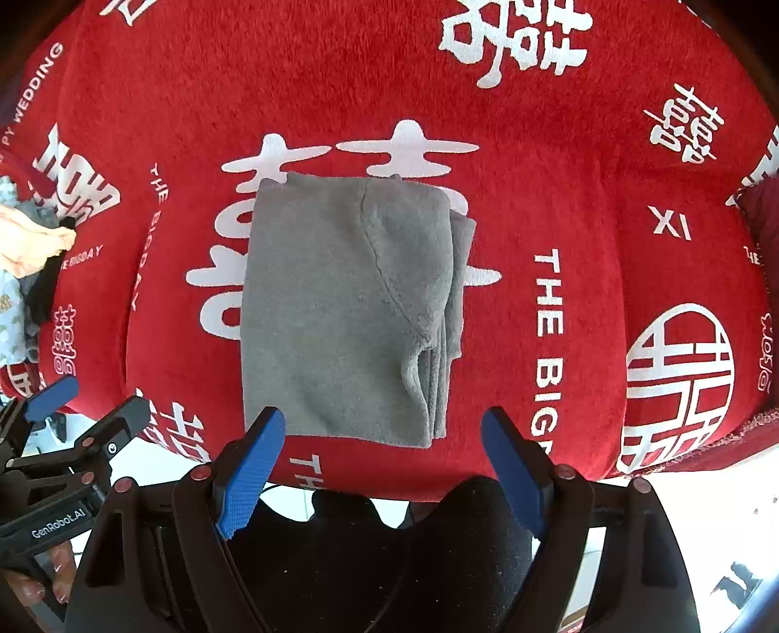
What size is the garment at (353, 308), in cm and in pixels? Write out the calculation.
Actual size ≈ 21.7 cm
Opposite edges: (243, 296), (462, 320)
Size in the image = √((462 - 243)² + (320 - 296)²) = 220 px
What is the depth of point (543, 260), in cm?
30.1
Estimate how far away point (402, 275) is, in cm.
26.0
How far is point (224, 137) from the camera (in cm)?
33.9
